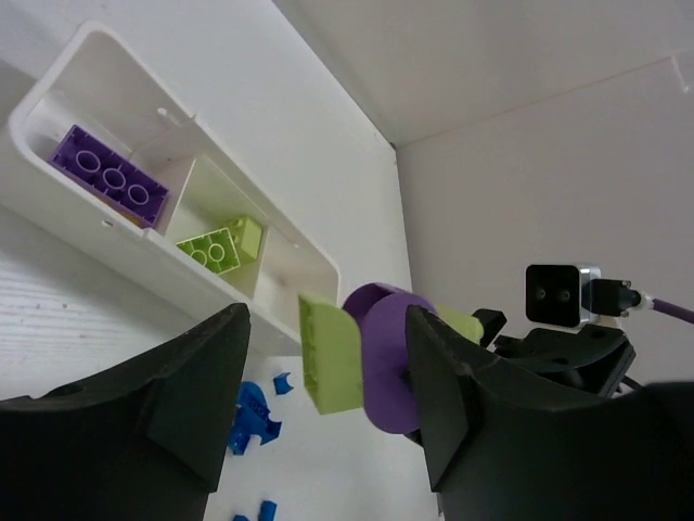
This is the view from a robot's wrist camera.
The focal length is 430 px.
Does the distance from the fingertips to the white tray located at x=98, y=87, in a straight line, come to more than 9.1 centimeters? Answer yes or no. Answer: yes
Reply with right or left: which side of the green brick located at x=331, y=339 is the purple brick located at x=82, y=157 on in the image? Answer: left
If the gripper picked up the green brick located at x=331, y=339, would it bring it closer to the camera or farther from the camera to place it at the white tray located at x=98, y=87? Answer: farther
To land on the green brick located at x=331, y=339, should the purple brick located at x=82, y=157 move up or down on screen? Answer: down
